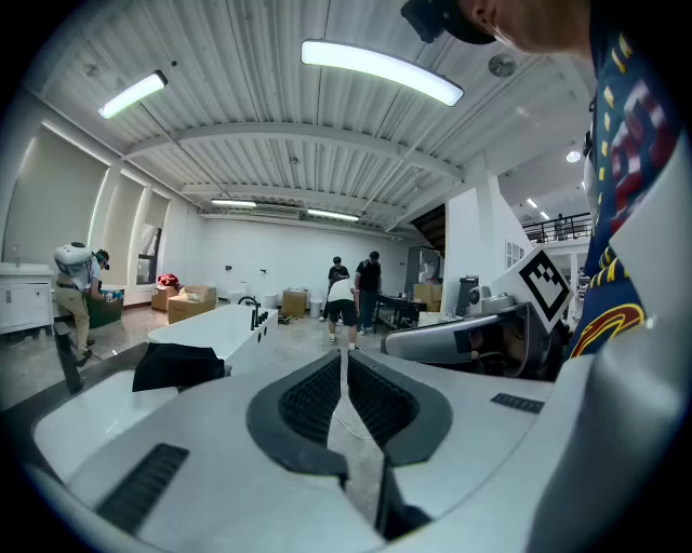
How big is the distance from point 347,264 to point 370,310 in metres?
2.070

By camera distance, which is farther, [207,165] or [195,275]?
[195,275]

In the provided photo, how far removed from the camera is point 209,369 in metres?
0.411

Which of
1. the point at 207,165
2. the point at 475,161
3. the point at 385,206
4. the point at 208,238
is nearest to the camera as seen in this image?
the point at 475,161

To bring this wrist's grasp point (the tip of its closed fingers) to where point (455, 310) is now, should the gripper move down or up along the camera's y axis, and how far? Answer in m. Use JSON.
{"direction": "down", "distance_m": 0.565}

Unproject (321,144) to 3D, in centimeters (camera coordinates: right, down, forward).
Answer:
(-30.4, -181.6, 194.5)

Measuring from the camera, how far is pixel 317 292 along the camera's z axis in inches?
191.57

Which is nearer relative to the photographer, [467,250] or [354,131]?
[354,131]

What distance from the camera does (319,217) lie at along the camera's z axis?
489.3 cm

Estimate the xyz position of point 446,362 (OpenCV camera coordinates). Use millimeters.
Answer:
(85, 75, 112)

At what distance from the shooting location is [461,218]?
224.4 cm

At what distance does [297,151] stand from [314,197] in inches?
48.85

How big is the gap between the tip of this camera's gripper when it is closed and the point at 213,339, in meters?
2.101

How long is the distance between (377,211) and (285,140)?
2.385m

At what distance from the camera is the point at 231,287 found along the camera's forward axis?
445.5 centimetres

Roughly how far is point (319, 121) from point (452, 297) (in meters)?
3.173

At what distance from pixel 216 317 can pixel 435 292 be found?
127.38 inches

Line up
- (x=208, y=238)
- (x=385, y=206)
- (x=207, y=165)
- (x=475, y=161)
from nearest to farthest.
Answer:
(x=475, y=161) < (x=207, y=165) < (x=385, y=206) < (x=208, y=238)

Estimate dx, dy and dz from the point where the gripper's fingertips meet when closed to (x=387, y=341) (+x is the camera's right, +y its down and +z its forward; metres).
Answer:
(0.032, 0.009, 0.026)

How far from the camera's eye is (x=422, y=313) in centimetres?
200.1

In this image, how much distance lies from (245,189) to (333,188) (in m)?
1.957

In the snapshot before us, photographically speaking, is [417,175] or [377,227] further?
[377,227]

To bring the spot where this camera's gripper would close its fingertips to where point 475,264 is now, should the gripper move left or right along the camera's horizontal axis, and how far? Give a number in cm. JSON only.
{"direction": "right", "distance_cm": 193.8}

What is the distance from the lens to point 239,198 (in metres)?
3.711

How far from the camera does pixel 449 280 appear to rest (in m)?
2.419

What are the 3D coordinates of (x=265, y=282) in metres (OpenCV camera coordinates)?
(-2.350, 0.307, 4.650)

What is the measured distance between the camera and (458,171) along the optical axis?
1925 mm
